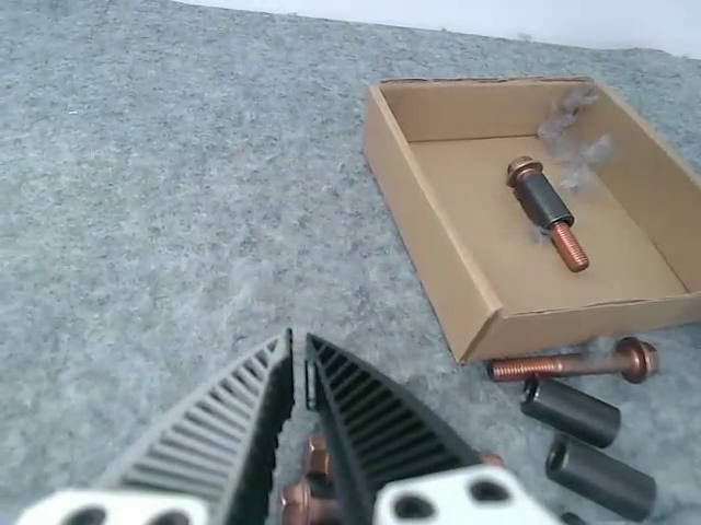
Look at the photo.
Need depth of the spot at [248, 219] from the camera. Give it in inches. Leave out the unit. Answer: 9.7
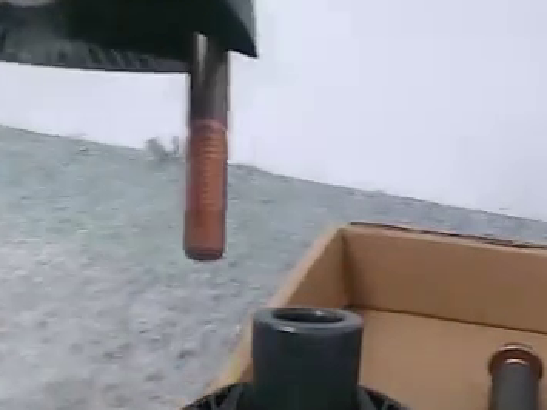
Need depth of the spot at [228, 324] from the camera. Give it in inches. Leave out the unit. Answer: 12.4
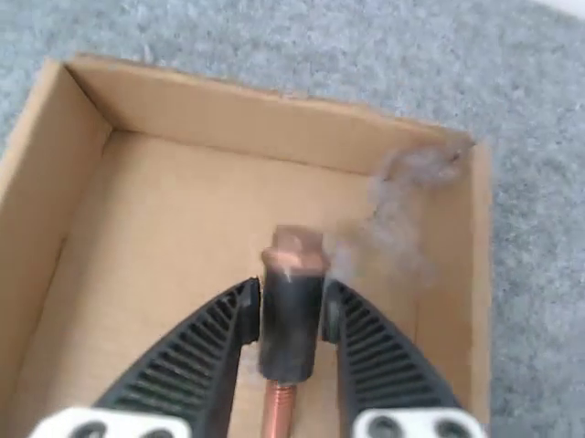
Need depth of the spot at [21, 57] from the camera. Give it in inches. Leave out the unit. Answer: 7.6
